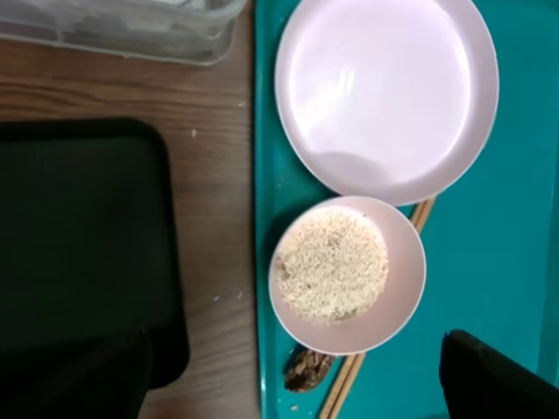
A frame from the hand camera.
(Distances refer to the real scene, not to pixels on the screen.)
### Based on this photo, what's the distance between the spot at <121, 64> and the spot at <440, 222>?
288mm

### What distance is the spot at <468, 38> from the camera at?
301mm

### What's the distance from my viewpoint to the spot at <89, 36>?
264mm

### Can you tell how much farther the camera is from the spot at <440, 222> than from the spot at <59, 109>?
60mm

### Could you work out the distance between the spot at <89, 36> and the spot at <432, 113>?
267mm

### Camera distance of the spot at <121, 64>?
275mm

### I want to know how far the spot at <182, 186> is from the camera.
293mm

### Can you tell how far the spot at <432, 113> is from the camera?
312mm

